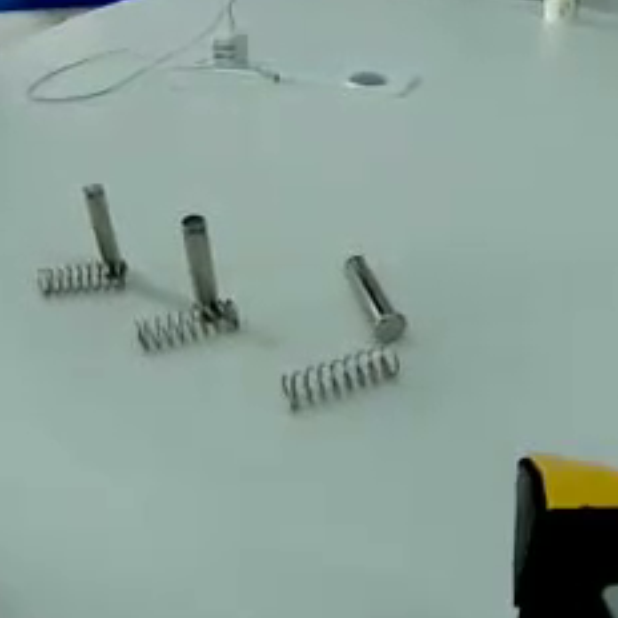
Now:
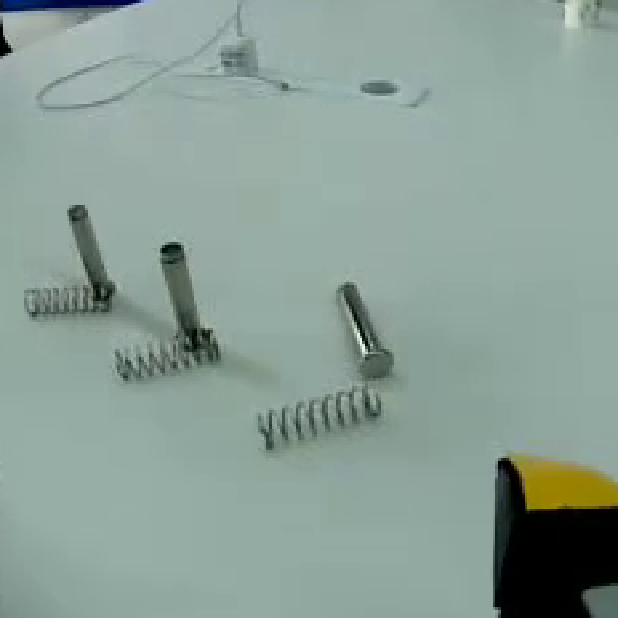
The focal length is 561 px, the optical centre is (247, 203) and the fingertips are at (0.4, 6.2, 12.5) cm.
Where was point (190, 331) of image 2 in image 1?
[209, 302]
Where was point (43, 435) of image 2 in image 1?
[59, 407]
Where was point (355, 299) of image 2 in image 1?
[364, 269]
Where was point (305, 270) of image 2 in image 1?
[309, 242]
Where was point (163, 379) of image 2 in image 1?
[183, 348]
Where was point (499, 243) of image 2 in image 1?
[495, 219]
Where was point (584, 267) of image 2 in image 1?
[577, 242]
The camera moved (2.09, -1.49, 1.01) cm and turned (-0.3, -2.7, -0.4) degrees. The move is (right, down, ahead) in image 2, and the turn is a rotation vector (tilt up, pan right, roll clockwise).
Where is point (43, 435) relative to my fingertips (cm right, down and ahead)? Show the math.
Same point in image 1: (59, 407)
Lens distortion: too large to triangulate
Depth by eye ~ 23.5 cm
Right of the camera ~ -9.5 cm
Down from the camera ~ 10.9 cm
From the fingertips = (right, down, depth) - fingertips = (-9.5, 10.9, 23.5) - (0.4, 6.2, 12.5) = (-9.9, 4.7, 11.0) cm
If I closed now, would that point be between the fingertips? no
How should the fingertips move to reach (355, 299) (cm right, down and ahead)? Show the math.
Same point in image 1: (364, 269)
Lens distortion: small
With the camera's turn undone = (364, 269) rotated by (0.3, 2.7, 0.4) degrees = (391, 268)
Shift in x = 391 - 355 = 36 px
Pixels from centre = 391 - 247 = 144 px
Depth = (focal length * move right - pixels from centre * move ahead) / shift = (561 * 2.09 - 144 * 1.01) / 36 = (1172.49 - 145.44) / 36 = 1027.05 / 36 = 28.5 cm
Right of the camera ~ 5.6 cm
Down from the camera ~ 4.9 cm
From the fingertips = (right, down, depth) - fingertips = (5.6, 4.9, 28.5) - (0.4, 6.2, 12.5) = (5.2, -1.3, 16.0) cm
If I closed now, would that point be between the fingertips? no
